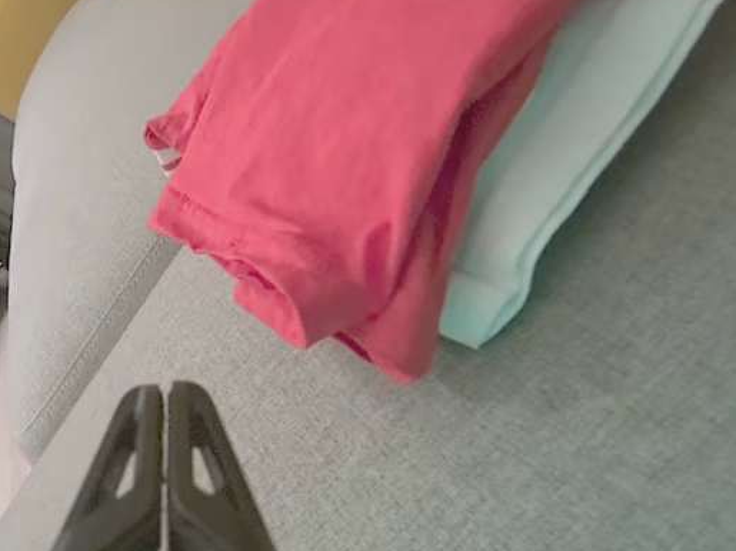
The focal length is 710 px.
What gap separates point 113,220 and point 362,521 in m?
0.494

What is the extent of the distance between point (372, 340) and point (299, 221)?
0.140 ft

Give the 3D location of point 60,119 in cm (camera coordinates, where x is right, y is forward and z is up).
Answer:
(-52.0, 116.2, 27.9)

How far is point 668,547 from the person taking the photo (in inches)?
5.67

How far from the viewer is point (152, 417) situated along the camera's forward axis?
91 mm

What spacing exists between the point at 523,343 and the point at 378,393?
4.3 cm

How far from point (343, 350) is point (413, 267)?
0.062 metres

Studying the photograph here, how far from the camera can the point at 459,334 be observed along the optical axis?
0.194 m

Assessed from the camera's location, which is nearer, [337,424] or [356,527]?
[356,527]

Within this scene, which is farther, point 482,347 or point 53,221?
point 53,221

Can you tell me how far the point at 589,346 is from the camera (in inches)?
6.98

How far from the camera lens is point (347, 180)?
192mm

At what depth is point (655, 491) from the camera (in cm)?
15.1

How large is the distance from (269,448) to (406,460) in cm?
5.5

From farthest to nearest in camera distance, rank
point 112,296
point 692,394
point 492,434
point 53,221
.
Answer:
point 53,221, point 112,296, point 492,434, point 692,394

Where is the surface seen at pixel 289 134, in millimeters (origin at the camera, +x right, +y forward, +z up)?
(-23, 212, 41)

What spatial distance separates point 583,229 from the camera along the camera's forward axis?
0.196 meters

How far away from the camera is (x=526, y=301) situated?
0.641ft

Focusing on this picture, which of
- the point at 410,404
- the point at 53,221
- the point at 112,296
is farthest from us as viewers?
the point at 53,221

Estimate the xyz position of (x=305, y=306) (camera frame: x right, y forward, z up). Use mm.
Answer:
(-14, 165, -7)

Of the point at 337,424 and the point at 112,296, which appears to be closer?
the point at 337,424

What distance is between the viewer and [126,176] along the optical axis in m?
0.636

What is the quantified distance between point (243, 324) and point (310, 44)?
0.111 metres
